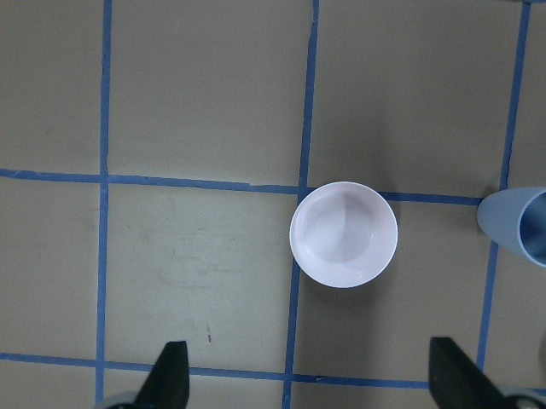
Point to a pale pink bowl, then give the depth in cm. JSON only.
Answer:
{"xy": [343, 234], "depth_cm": 47.9}

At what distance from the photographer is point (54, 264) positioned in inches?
19.39

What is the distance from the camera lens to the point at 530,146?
0.47 metres

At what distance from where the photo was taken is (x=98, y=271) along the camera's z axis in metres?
0.49

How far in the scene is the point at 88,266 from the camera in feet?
1.61

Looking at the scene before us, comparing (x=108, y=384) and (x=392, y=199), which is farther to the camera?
(x=108, y=384)

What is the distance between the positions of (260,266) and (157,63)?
0.27 meters

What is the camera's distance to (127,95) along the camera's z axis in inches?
18.46

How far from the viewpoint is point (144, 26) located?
1.510ft

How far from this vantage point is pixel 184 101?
469mm

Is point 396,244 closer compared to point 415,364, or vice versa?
point 396,244

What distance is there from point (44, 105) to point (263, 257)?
0.32 metres

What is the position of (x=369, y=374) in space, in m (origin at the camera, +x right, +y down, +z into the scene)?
(0.118, 0.217, 0.501)

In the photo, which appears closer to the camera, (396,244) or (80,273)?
(396,244)

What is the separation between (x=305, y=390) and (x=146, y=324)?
0.22 m

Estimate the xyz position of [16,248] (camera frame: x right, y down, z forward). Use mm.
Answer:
(-325, 56, 491)

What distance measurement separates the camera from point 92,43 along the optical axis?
463 millimetres

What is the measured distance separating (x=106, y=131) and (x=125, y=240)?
0.14m
